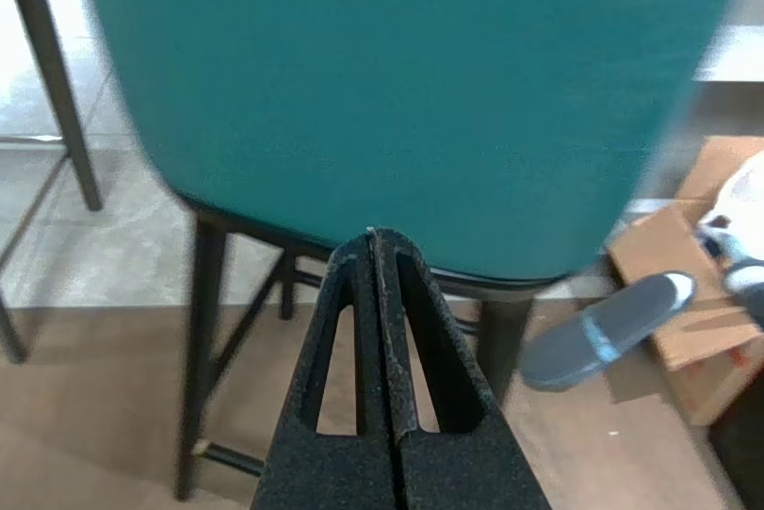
measured distance the teal backrest to the slipper: 781 mm.
the slipper real width: 94 mm.
the slipper real-world length: 297 mm.
the teal backrest z distance from camera: 305 mm.
